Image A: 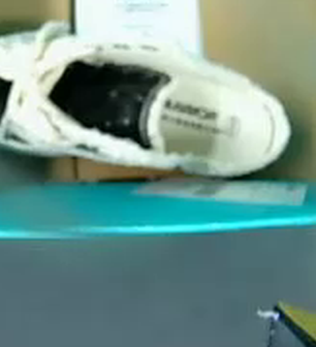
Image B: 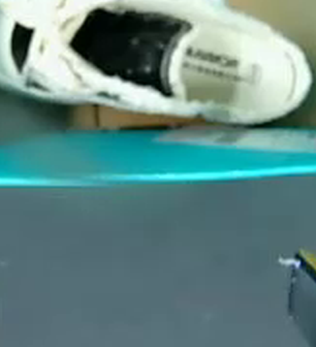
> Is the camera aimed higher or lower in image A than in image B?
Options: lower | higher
higher
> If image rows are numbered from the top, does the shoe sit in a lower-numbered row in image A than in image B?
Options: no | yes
no
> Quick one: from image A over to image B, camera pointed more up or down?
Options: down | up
down
